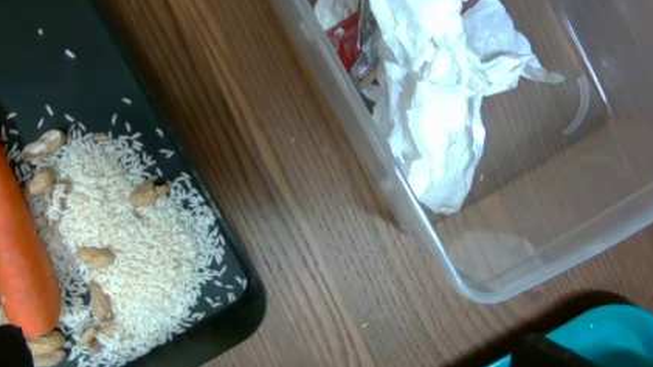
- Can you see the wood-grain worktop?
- yes
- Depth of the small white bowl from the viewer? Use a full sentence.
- There isn't a small white bowl in this view.
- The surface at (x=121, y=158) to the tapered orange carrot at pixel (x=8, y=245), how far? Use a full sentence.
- distance from the surface at (x=121, y=158) to the tapered orange carrot at pixel (x=8, y=245) is roughly 7.9 cm
